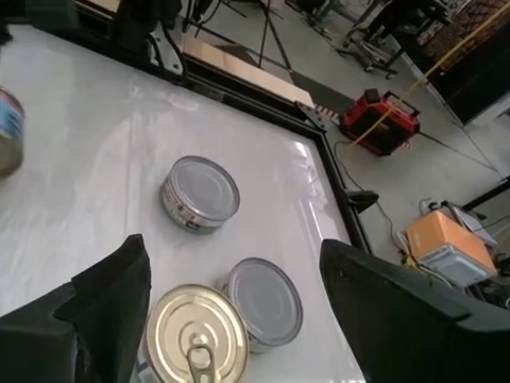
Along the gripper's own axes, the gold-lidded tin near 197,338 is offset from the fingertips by 0.8 inches left, 5.4 inches down and 4.2 inches forward.
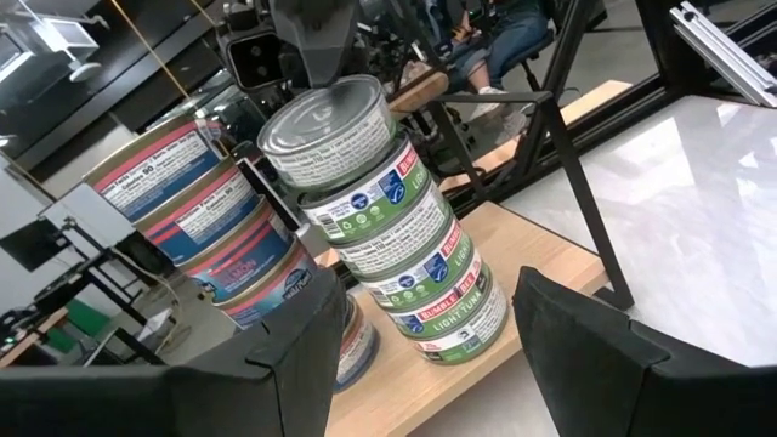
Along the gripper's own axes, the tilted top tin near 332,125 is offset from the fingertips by 1.8 inches left, 1.2 inches up and 5.1 inches forward.
